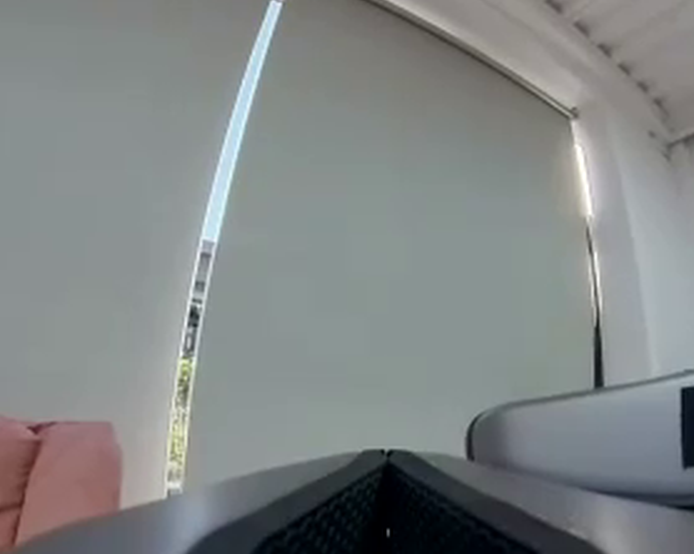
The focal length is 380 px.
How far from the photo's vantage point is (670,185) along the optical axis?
1855 millimetres

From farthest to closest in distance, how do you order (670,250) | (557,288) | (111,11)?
(670,250)
(557,288)
(111,11)

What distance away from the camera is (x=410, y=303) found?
1108 millimetres

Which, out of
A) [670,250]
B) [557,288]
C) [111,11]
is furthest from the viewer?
[670,250]

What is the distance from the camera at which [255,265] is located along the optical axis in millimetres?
947

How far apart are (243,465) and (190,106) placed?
3.133ft

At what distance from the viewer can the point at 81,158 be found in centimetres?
83.6

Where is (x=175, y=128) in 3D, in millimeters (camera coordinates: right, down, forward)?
(-472, -402, 950)

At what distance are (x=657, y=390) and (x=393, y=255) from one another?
105.8cm

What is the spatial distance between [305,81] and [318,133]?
20.5 cm

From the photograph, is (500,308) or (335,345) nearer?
(335,345)

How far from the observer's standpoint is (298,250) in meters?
1.002

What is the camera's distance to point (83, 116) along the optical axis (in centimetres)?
85.5

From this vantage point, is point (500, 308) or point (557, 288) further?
point (557, 288)

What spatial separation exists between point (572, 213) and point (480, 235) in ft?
2.306

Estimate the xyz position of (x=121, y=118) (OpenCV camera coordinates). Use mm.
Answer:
(-612, -420, 895)

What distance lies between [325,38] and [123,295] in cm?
108.1

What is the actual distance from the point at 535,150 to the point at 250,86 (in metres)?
1.303

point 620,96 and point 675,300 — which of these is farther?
point 620,96

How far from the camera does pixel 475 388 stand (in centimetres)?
113.9

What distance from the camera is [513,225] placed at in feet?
4.565

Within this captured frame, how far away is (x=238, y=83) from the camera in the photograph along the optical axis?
1.053 meters

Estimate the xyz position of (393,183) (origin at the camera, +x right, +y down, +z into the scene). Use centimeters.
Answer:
(14.7, -30.5, 118.6)
